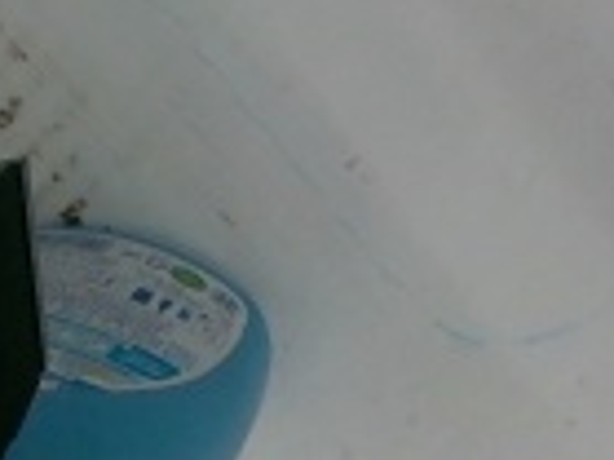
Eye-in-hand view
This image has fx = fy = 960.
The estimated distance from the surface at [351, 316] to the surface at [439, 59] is 0.077 m.
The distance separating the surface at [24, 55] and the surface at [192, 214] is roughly 0.067 m.
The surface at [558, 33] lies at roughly 0.257 m from the camera.
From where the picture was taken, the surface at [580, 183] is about 0.265 m away.
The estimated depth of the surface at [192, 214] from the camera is 0.278 m.
